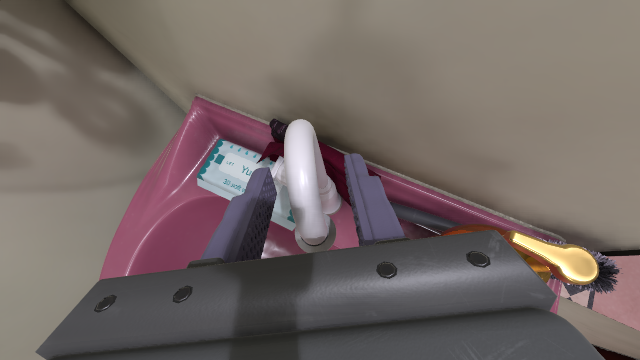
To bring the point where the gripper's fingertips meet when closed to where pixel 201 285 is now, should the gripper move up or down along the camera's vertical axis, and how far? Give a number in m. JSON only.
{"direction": "down", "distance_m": 0.030}

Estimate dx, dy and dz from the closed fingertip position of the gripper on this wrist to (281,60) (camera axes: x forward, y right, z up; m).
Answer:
(0.046, -0.024, 0.093)

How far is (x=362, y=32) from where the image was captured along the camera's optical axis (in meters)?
0.140

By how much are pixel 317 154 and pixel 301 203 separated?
71mm

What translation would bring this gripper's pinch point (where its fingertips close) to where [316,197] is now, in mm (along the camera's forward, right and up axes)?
(-27, 5, -12)

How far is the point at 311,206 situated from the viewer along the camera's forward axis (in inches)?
4.89

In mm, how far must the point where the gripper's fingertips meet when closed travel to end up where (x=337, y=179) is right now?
147

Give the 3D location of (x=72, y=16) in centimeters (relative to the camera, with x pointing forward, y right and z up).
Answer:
(29.6, -29.8, 19.7)

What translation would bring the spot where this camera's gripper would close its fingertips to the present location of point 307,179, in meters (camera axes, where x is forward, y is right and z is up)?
(-0.030, 0.000, -0.003)

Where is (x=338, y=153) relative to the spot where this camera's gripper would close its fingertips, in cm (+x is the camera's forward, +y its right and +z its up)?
(13.2, 2.8, 2.8)

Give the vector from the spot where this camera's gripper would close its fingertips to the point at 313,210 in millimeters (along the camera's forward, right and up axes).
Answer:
(-27, 3, -19)

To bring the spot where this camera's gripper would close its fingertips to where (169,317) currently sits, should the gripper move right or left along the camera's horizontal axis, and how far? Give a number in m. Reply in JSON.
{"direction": "left", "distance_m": 0.028}

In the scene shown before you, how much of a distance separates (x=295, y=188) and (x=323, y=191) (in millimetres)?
140

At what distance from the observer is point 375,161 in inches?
11.31

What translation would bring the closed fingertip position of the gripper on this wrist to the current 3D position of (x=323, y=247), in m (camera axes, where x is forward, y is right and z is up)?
(-0.004, 0.009, -0.044)

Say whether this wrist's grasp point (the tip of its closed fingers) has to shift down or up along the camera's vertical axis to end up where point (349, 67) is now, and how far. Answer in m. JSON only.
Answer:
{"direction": "up", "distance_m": 0.075}

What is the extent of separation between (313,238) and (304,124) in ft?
0.212

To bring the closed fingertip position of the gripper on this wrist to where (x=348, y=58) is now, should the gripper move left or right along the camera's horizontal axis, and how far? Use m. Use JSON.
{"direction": "right", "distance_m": 0.026}

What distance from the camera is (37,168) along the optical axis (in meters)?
0.322

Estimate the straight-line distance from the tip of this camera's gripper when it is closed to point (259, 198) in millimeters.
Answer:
40
